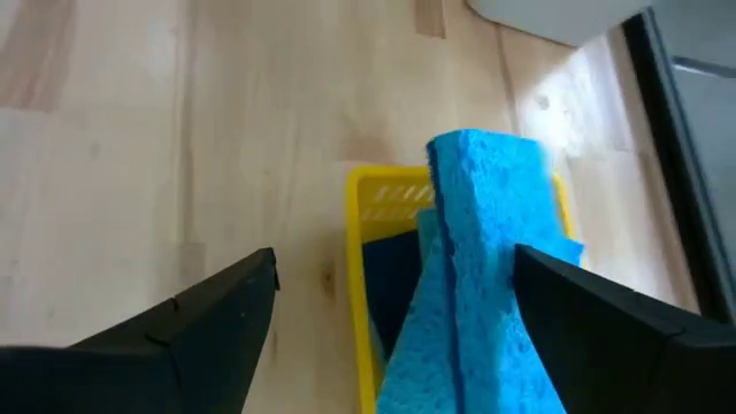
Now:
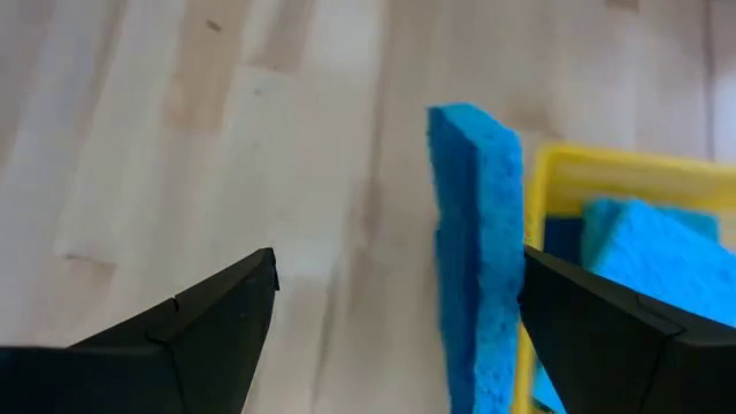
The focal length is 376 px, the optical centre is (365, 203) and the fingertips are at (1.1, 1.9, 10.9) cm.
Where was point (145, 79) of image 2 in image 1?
out of view
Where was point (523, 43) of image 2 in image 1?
[344, 64]
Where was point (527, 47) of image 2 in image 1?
[348, 69]
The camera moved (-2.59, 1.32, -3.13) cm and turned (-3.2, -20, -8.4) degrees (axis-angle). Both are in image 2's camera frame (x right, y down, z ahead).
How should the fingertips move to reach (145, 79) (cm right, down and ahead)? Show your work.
Match in image 1: out of view, so can't triangulate
Depth by eye ≈ 24.7 cm
Right of the camera ≈ -14.7 cm
Down from the camera ≈ -8.2 cm
From the fingertips = (right, down, depth) − fingertips = (-14.7, -8.2, 24.7) − (1.1, 1.9, 10.9) = (-15.8, -10.1, 13.8) cm
Between the fingers? no
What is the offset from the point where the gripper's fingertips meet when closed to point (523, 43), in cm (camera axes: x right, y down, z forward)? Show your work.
Match in image 1: (344, 64)
Lens distortion: small, but the parallax is too slight for a reliable depth
Depth by eye ≈ 24.8 cm
Right of the camera ≈ 10.5 cm
Down from the camera ≈ -10.7 cm
From the fingertips = (right, down, depth) − fingertips = (10.5, -10.7, 24.8) − (1.1, 1.9, 10.9) = (9.4, -12.6, 13.9) cm
Between the fingers? no
